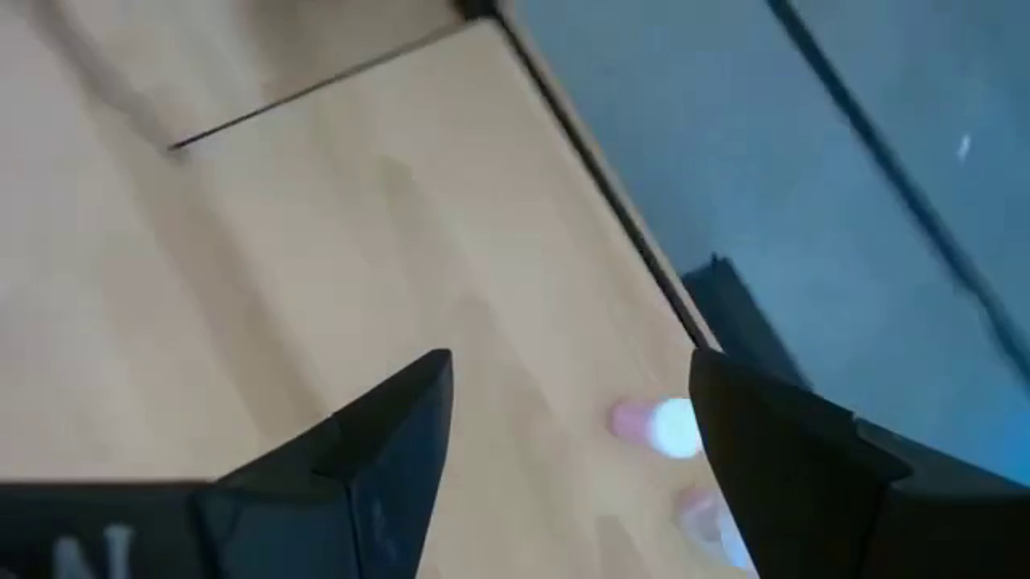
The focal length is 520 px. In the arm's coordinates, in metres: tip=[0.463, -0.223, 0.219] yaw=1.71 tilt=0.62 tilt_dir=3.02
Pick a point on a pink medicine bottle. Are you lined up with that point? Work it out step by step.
Pink medicine bottle: pixel (660, 427)
Going straight down, the gripper lands at: (473, 399)
Offset right in the picture ≈ 0.079 m
Offset up in the picture ≈ -0.013 m
Picture right, in the arm's axes = (cos(yaw), sin(yaw)) = (cos(1.71), sin(1.71)) = (-0.139, 0.990)
Picture up, in the arm's axes = (-sin(yaw), cos(yaw)) = (-0.990, -0.139)
Move = offset right × picture right + offset up × picture up = 0.079 × (-0.139, 0.990) + (-0.013) × (-0.990, -0.139) = (0.002, 0.080) m
Target = tip + move = (0.463, -0.223) + (0.002, 0.080) = (0.465, -0.143) m
Distance to move = √(0.002² + 0.080²) = 0.080 m
Lined up (within 0.02 m)? 0.080 ≥ 0.02, so no
